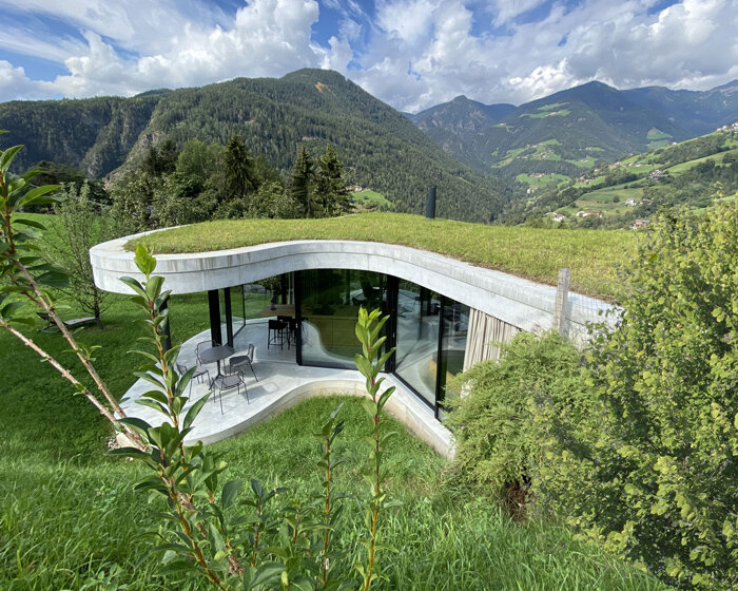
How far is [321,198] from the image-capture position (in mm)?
40594

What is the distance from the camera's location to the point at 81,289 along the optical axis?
1308 centimetres

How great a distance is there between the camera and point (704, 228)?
95.4 inches

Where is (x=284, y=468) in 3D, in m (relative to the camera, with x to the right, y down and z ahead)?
(-1.42, 2.88, 6.08)

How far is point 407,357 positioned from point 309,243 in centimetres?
386

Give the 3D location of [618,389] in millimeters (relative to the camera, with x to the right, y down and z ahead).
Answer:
(1627, 616, 2369)

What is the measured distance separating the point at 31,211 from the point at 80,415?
145 feet

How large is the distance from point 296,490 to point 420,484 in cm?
211

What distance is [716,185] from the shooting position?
2.38m

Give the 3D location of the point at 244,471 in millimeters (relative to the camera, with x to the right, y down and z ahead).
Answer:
(-1838, 2583, 5344)

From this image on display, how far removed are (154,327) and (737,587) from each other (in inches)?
112

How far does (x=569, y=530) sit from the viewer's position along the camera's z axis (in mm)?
2965

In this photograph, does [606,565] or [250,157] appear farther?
[250,157]

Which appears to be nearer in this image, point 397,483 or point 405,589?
point 405,589

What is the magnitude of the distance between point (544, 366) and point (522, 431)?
0.75 metres

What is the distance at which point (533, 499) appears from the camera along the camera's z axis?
3725 mm

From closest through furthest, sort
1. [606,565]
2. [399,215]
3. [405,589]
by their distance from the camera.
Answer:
1. [405,589]
2. [606,565]
3. [399,215]

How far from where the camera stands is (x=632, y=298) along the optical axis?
258cm

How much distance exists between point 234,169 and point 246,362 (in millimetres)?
37905

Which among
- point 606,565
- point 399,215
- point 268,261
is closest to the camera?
point 606,565

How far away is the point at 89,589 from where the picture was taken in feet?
6.12

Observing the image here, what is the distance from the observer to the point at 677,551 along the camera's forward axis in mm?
2135
